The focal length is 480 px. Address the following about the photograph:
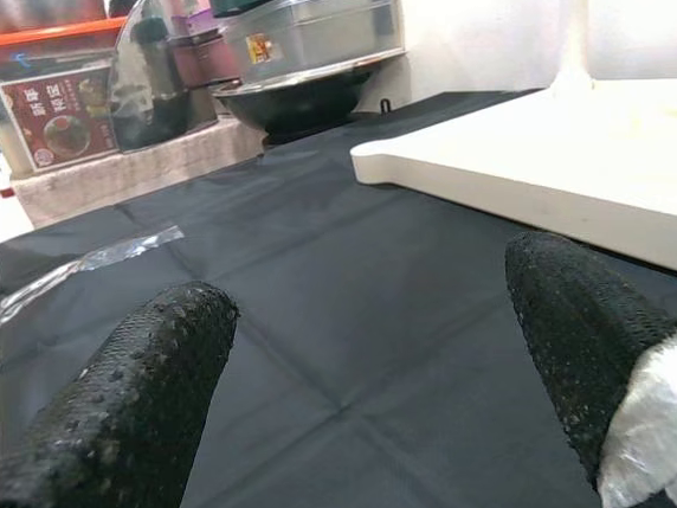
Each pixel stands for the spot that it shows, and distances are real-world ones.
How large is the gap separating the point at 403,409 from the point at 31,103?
1109 mm

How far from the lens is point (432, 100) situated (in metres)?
0.894

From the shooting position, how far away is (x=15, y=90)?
996 millimetres

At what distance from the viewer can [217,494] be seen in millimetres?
196

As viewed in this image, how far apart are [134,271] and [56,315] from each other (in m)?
0.070

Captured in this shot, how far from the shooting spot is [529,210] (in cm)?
36.0

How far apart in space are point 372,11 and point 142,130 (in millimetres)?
582

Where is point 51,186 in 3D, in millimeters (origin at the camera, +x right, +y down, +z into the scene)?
(-609, -144, 1033)

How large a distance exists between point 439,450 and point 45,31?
3.816ft

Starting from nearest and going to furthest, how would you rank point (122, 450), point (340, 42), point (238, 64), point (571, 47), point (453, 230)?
1. point (122, 450)
2. point (453, 230)
3. point (571, 47)
4. point (340, 42)
5. point (238, 64)

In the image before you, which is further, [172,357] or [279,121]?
[279,121]

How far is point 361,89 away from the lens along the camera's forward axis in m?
0.997

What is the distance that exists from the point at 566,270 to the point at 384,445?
14.4 cm

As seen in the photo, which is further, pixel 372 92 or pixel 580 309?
pixel 372 92

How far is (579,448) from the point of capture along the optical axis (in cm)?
7.7

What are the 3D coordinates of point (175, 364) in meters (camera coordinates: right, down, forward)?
(-0.025, 0.017, 0.074)

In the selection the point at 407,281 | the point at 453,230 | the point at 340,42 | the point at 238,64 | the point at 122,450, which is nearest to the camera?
the point at 122,450

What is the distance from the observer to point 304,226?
0.441m

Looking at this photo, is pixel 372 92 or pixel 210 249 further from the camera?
pixel 372 92

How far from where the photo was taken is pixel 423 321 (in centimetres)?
27.6

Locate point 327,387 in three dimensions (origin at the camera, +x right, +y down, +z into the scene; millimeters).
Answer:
(-5, 66, 239)

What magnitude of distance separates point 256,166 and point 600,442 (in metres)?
0.657

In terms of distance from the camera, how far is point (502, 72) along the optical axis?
33.23 inches
